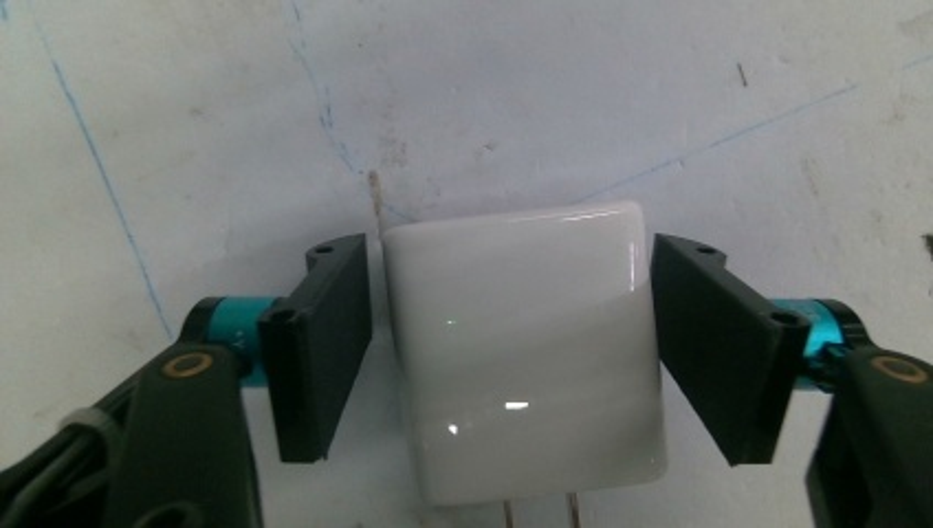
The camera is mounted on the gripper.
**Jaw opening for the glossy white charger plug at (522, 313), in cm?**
4.2 centimeters

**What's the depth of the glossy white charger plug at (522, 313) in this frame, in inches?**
3.1 inches

